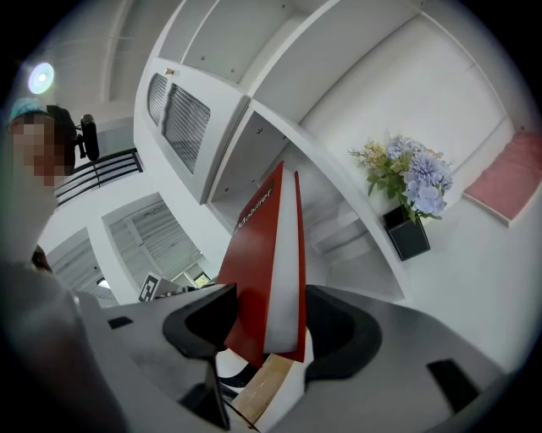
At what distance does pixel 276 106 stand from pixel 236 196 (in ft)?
0.90

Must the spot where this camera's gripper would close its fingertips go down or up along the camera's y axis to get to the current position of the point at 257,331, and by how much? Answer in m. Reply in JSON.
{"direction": "down", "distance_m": 0.019}

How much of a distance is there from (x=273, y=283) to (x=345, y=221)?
165mm

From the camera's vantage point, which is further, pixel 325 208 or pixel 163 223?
pixel 163 223

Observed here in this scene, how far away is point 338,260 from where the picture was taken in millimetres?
474

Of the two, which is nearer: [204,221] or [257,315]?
[257,315]

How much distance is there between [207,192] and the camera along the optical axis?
1.023 feet

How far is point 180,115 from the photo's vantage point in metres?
0.24

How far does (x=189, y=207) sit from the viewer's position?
36.64 inches

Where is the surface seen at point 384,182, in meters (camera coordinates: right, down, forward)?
(0.285, -0.090, 0.253)

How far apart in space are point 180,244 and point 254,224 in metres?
3.80

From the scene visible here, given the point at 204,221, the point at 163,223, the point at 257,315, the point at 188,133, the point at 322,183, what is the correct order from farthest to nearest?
the point at 163,223 → the point at 204,221 → the point at 322,183 → the point at 188,133 → the point at 257,315

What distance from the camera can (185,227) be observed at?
1173 millimetres

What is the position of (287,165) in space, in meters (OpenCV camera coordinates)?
(0.058, -0.185, 0.428)

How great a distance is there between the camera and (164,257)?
275.6 cm

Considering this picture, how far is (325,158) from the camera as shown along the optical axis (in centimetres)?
17.6

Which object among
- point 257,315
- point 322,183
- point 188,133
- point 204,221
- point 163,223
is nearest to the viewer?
point 257,315

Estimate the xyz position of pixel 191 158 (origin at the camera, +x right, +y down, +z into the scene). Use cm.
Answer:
(-20.7, -15.5, 28.6)

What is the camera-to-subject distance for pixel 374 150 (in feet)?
0.82

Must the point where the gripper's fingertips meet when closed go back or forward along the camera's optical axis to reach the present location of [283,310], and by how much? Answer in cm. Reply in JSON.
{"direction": "back", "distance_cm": 3.2}

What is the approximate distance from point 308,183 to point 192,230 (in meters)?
1.12

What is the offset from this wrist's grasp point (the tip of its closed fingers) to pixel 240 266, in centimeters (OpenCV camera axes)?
(-2.3, -0.5, 1.3)

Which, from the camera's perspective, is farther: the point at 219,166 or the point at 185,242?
the point at 185,242

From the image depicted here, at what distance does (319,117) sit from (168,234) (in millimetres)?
3019

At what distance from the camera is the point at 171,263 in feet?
10.67

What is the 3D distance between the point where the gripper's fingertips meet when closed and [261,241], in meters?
0.03

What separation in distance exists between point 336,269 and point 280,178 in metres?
0.48
